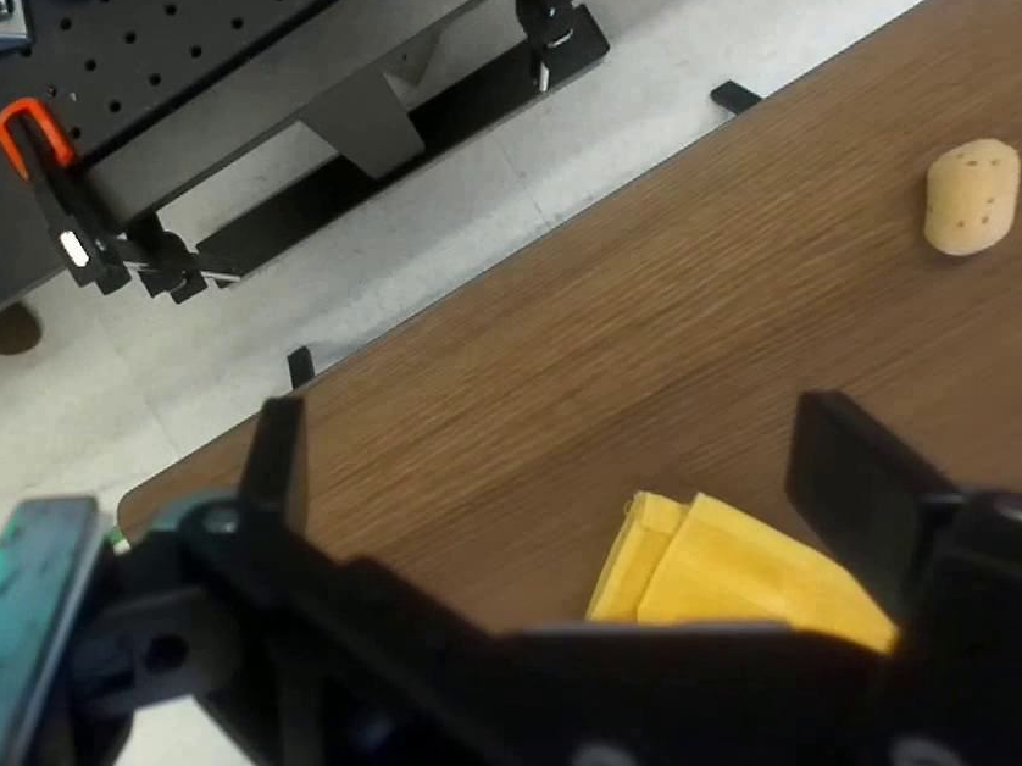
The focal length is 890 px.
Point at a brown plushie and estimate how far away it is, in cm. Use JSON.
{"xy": [971, 198], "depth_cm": 44.9}
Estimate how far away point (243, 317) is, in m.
1.268
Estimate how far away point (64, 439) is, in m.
1.314
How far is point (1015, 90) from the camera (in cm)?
47.0
